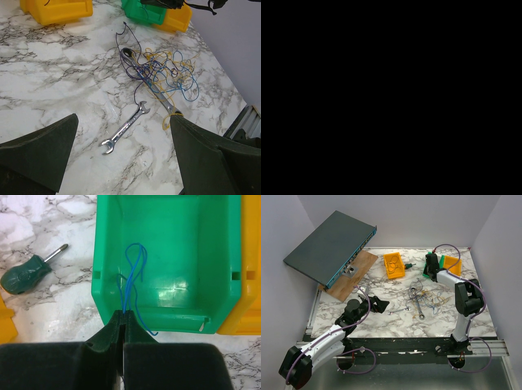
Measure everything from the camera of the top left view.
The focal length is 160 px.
Query: I'm trying to figure out if the long silver wrench at pixel (149, 84) or the small wrench at pixel (125, 128) is closer to the camera. Which?
Result: The small wrench.
Query: The spot at pixel (111, 184) closer than the spot at pixel (170, 10)? Return a boolean.
Result: True
Query: What distance is the spot at pixel (38, 106) from the camera at?
Result: Roughly 0.24 metres.
Query: How much distance lies between the small wrench at pixel (125, 128) and the long silver wrench at pixel (149, 84), point to point?
Result: Roughly 0.14 metres.
Query: depth of the spot at pixel (160, 22)
Result: Roughly 0.49 metres.
Query: How distant is the spot at pixel (38, 106) from the spot at pixel (111, 184)?
Result: Roughly 0.17 metres.
Query: Is the spot at pixel (194, 22) less than 0.4 metres from the camera? Return a boolean.
Result: False
Query: The spot at pixel (61, 10) — depth?
Result: Roughly 0.30 metres.
